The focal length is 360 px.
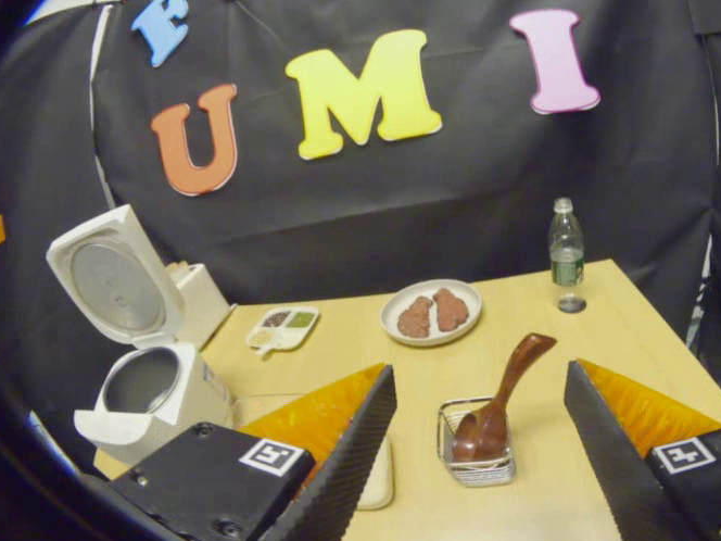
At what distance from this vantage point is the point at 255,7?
0.668 m

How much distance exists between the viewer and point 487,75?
2.104ft

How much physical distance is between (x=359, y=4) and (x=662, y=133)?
0.874m

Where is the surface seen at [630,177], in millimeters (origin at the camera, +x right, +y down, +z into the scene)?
(644, -252, 634)

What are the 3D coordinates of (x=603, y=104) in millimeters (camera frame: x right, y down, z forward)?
(542, -444, 582)

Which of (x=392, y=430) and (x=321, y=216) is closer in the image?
(x=392, y=430)

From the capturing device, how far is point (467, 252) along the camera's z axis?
2.693ft

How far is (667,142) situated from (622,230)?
301 mm

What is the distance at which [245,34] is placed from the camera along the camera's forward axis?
2.313 ft

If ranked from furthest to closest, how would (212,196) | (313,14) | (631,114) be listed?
(212,196) > (313,14) > (631,114)

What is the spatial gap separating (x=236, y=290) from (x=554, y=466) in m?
0.938

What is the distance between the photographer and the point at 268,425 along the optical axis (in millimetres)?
102

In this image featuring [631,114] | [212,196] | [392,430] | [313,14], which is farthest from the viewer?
[212,196]

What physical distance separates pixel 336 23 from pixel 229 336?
2.976 ft

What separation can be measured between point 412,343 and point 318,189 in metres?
0.484

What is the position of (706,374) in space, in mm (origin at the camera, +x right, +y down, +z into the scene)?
(440, 189, 278)

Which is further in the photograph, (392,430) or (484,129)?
(484,129)

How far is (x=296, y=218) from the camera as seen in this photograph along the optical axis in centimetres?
88.9

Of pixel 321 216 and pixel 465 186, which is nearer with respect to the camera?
pixel 465 186

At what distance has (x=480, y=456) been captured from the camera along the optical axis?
0.293 metres

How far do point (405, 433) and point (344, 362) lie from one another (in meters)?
0.221

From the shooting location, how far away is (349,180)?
822 mm

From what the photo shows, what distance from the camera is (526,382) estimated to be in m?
0.436
